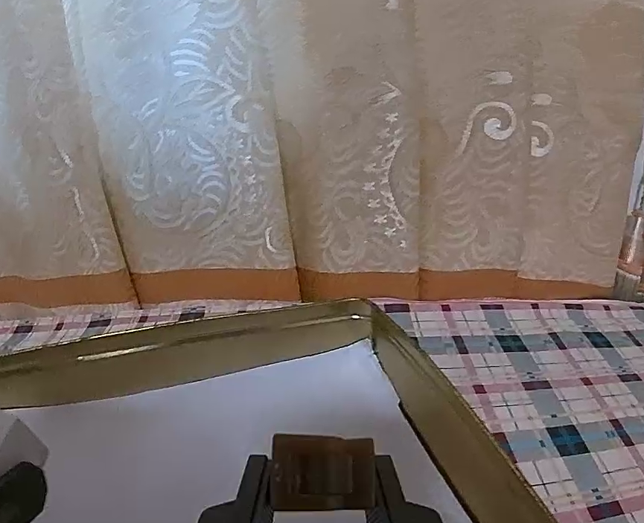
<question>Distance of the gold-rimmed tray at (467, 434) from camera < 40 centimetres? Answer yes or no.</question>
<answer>yes</answer>
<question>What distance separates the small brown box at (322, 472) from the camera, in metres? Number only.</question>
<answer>0.096</answer>
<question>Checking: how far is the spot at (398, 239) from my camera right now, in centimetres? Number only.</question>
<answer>37.2</answer>
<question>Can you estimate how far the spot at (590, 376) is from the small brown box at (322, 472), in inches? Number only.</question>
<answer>10.5</answer>
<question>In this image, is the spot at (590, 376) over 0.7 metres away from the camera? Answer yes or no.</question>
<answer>no</answer>
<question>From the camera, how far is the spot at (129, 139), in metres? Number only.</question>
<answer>0.333</answer>
